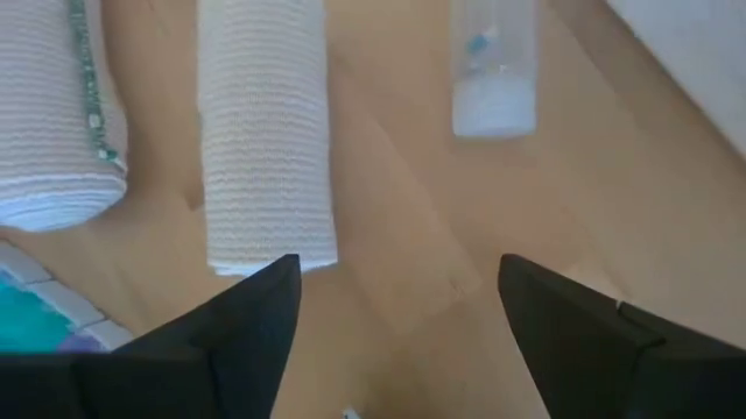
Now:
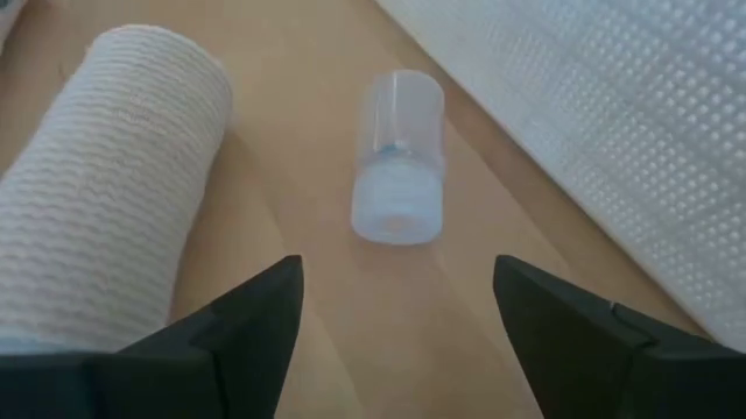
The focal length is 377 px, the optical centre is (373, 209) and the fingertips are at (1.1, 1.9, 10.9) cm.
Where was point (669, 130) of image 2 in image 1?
out of view
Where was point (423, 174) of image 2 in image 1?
[516, 84]
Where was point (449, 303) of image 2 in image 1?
[543, 184]
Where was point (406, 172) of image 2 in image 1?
[500, 87]
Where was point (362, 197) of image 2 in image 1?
[461, 110]
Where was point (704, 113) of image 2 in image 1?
out of view
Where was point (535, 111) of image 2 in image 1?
out of view
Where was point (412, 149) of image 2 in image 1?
[504, 64]
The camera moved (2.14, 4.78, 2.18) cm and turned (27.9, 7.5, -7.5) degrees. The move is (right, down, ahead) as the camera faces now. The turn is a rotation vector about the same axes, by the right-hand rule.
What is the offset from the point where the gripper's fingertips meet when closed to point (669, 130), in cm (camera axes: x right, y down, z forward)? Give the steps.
Same point in image 1: out of view, so can't triangulate
Estimated depth ≈ 12.1 cm
Right of the camera ≈ 9.7 cm
Down from the camera ≈ -2.5 cm
Offset = (right, down, depth) - fingertips = (9.7, -2.5, 12.1) - (1.1, 1.9, 10.9) = (8.6, -4.4, 1.2) cm
Would closing now pinch that exact spot? no
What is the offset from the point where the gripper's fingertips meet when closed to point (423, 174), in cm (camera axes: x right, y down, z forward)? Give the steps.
Same point in image 1: (516, 84)
Lens distortion: small
Corrected for the turn = (516, 84) rotated by (-27.9, -7.5, 7.5) degrees = (460, 289)
Shift in y = 289 - 174 = 115 px
Pixels from centre = 289 - 209 = 80 px
Depth = (focal length · move down - pixels from centre · move ahead) / shift = (377 · 4.78 - 80 · 2.18) / 115 = (1802.06 - 174.4) / 115 = 1627.66 / 115 = 14.2 cm
Right of the camera = (x - centre x) · depth / focal length = (423 - 373) · 14.2 / 377 = 1.9 cm
Down from the camera = (y - centre y) · depth / focal length = (174 - 209) · 14.2 / 377 = -1.3 cm
Offset = (right, down, depth) - fingertips = (1.9, -1.3, 14.2) - (1.1, 1.9, 10.9) = (0.8, -3.2, 3.3) cm
Would closing now pinch that exact spot? no
